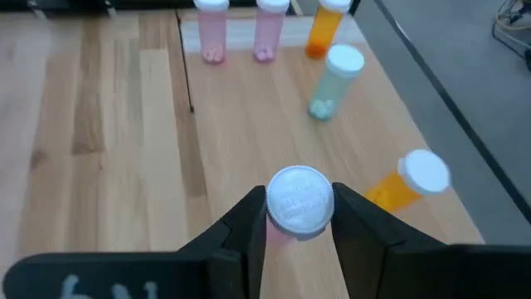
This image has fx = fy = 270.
Cropping slivers off the image's upper edge, which object is lost sooner, the white cap at (299,200) or the bluish white-capped bottle at (345,61)?
A. the bluish white-capped bottle
B. the white cap
A

If the camera fired its flash, would the white cap at (299,200) catch less of that light than the orange bottle at (316,53)?
A. no
B. yes
A

